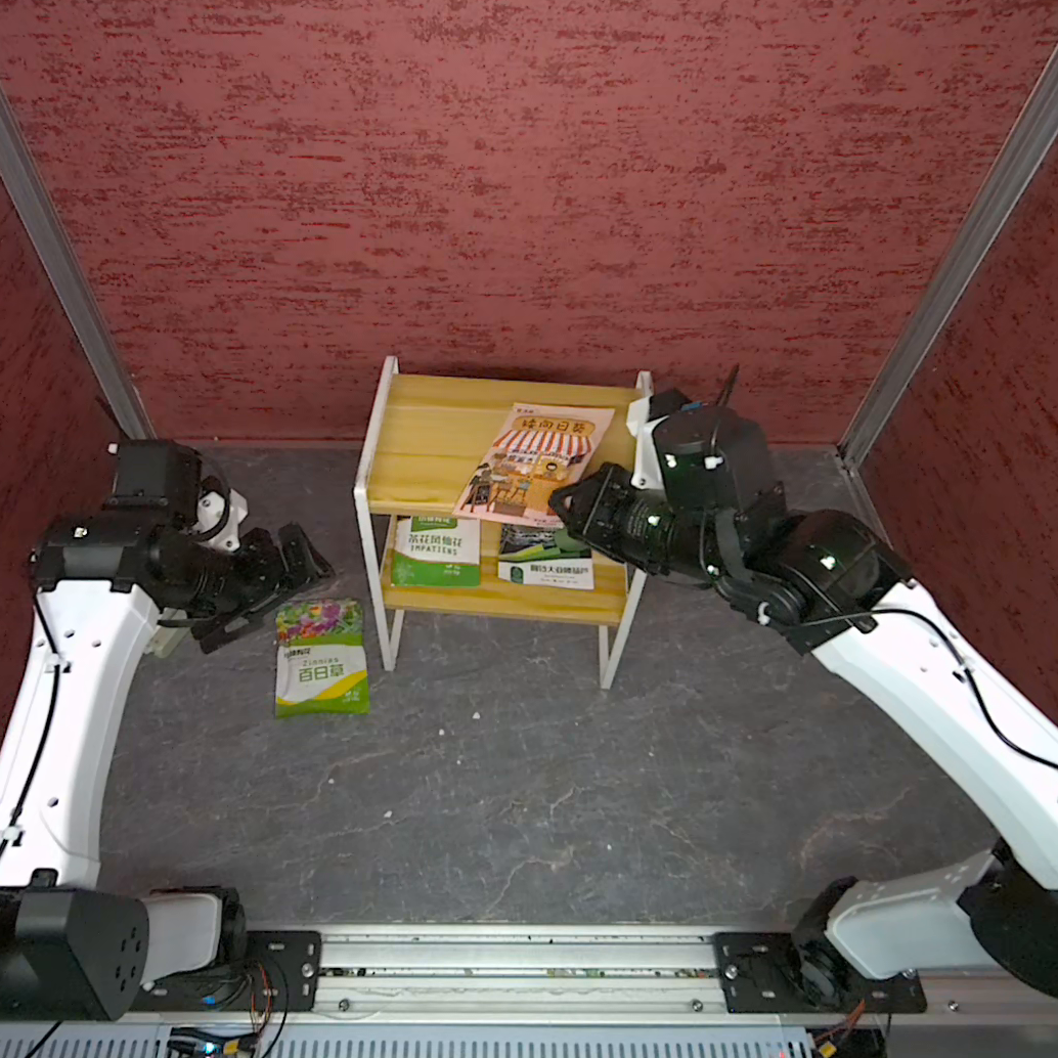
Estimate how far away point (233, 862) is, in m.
0.825
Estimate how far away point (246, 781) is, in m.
0.883
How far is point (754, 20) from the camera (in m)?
0.783
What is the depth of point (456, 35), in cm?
79.2
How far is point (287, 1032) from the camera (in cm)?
70.9
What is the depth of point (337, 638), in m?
1.002
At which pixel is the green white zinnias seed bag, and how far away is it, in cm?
(323, 658), 97.3 cm
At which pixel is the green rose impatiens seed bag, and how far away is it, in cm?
(429, 550), 89.2 cm
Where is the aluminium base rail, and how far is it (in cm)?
(495, 1028), 74.9 cm
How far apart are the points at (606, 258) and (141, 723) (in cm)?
85.4
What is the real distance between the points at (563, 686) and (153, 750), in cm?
51.7
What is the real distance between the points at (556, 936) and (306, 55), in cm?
98.7
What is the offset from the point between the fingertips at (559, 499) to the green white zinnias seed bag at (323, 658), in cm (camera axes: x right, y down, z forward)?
-27.4, 20.2, 28.7
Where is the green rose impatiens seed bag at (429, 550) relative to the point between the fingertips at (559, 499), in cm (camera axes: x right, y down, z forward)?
-13.1, 5.7, 20.6
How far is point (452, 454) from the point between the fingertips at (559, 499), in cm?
13.6
